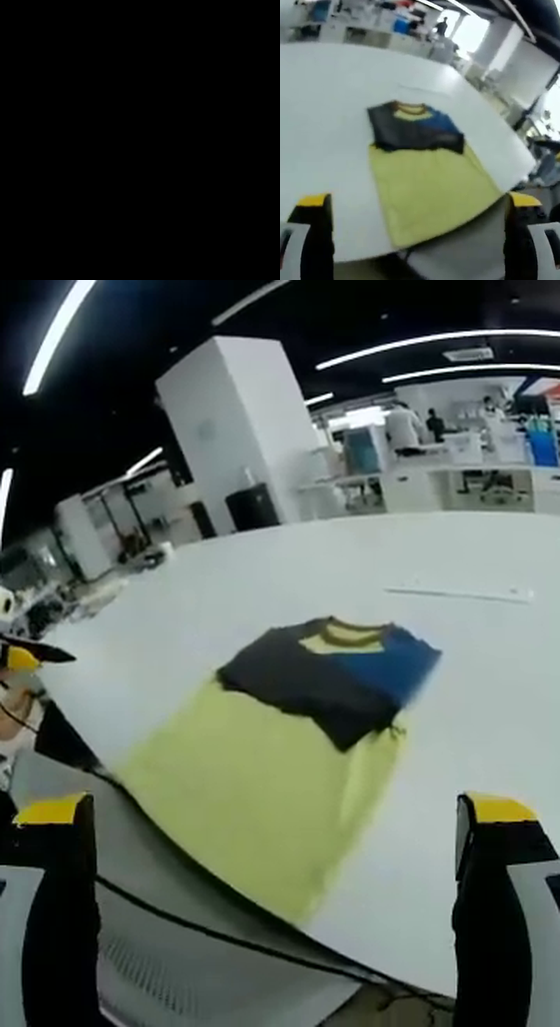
Between the short-sleeved cloth garment at x=422, y=162 and the spot at x=441, y=205, what's closest to the camera? -> Closer: the spot at x=441, y=205
The spot at x=316, y=85 or the spot at x=429, y=36: which one is farther away from the camera? -> Probably the spot at x=429, y=36.
What is the Euclidean distance between the short-sleeved cloth garment at x=422, y=162 and the spot at x=420, y=40? -> They're about 2.55 metres apart.
Give me the depth of the spot at x=394, y=28. -> Roughly 1.96 metres from the viewpoint.
Tell me the distance between the camera and the spot at x=420, y=40. -> Somewhere near 2.17 metres.
Camera distance of the spot at x=488, y=53? -> 3.66 metres.
Calculate the distance from the spot at x=429, y=36 to the spot at x=441, y=205. -> roughly 2.97 metres
Where along the depth axis is the spot at x=493, y=175, counting from the camera? -> It's about 0.47 metres away.
